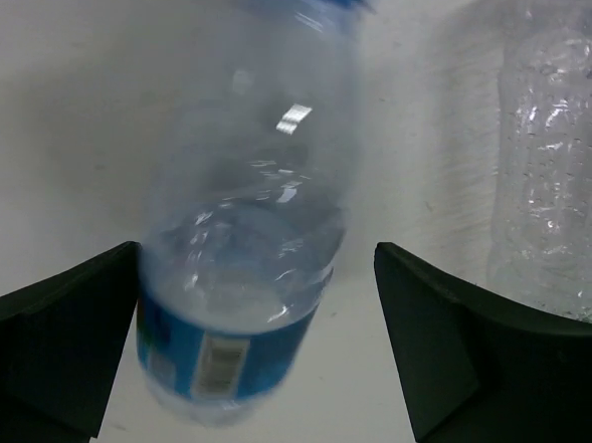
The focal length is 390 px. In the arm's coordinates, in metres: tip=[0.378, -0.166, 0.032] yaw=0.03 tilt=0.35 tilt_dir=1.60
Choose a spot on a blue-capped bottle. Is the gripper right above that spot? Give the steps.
Blue-capped bottle: at (260, 151)
Going straight down, the gripper lands at: (258, 243)
Offset right in the picture ≈ 0.001 m
Offset up in the picture ≈ 0.029 m
Picture right, in the arm's axes = (cos(yaw), sin(yaw)) = (cos(0.03), sin(0.03)) = (1.000, 0.030)
Picture up, in the arm's axes = (-sin(yaw), cos(yaw)) = (-0.030, 1.000)
Move = offset right · picture right + offset up · picture up = 0.001 · (1.000, 0.030) + 0.029 · (-0.030, 1.000) = (0.000, 0.029) m
Target = tip + move = (0.378, -0.166) + (0.000, 0.029) = (0.378, -0.137) m
Length of the move = √(0.000² + 0.029²) = 0.029 m
Lined up (within 0.02 m)? 0.029 ≥ 0.02, so no
